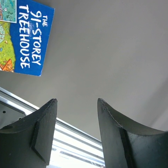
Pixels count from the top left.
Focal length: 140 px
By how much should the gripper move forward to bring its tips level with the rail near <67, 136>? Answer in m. 0.061 metres
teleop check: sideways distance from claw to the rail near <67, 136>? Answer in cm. 2.8 centimetres left
